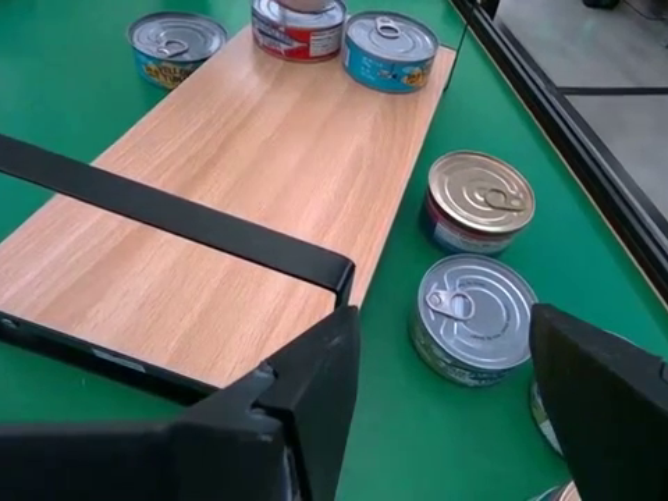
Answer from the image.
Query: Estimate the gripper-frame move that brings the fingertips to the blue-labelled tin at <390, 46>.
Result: left by 1.7 centimeters / up by 8.5 centimeters / forward by 33.8 centimeters
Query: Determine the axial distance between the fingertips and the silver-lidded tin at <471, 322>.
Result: 16.6 centimeters
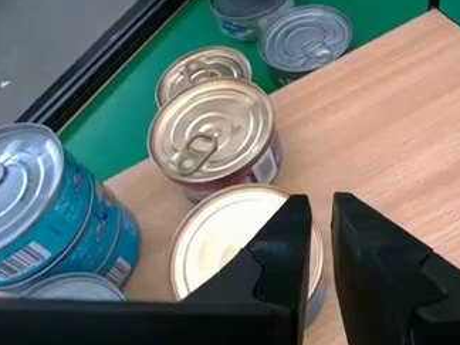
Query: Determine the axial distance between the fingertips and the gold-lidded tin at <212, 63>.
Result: 31.1 centimeters
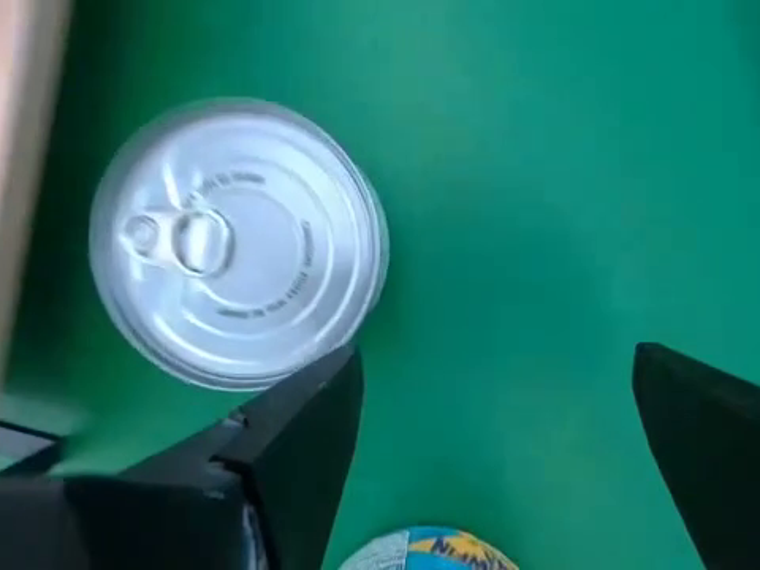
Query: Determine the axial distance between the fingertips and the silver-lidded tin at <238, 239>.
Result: 5.7 centimeters
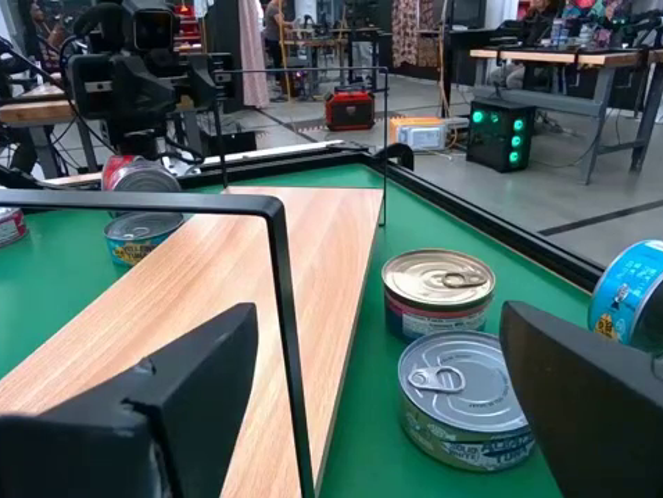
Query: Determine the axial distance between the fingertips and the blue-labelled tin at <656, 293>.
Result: 14.7 centimeters
